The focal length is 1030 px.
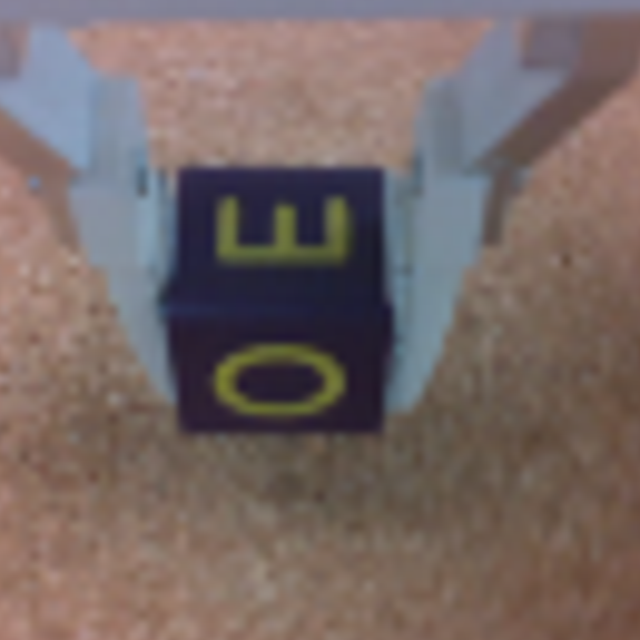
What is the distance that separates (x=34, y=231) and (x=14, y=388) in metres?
0.053

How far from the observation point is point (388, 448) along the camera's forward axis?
0.777ft

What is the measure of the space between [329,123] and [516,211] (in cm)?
6.3

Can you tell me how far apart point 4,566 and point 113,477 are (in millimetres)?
29

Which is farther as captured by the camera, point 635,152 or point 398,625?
point 635,152

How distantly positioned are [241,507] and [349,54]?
168 mm

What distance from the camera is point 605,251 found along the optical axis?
0.280m

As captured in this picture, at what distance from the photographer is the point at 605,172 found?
301 millimetres

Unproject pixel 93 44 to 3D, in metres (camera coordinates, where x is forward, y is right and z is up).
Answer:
(0.332, -0.072, 0.087)

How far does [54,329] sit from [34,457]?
0.124 feet

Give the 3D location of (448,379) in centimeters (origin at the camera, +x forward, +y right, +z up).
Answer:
(25.0, 3.1, -1.4)

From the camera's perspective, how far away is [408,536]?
222 millimetres

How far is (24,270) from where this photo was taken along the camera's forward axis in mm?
269

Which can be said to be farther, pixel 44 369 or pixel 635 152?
pixel 635 152

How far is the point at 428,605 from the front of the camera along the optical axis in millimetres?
212

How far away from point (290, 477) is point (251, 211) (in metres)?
0.079

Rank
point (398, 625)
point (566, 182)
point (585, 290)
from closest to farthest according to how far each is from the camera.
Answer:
point (398, 625) < point (585, 290) < point (566, 182)

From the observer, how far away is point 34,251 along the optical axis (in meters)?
0.274

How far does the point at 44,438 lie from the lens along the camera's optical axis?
23.6 cm

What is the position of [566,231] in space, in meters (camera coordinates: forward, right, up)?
(0.285, 0.067, 0.024)

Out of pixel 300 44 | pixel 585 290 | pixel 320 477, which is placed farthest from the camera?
pixel 300 44

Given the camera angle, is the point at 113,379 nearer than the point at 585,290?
Yes

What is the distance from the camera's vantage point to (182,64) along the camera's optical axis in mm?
327
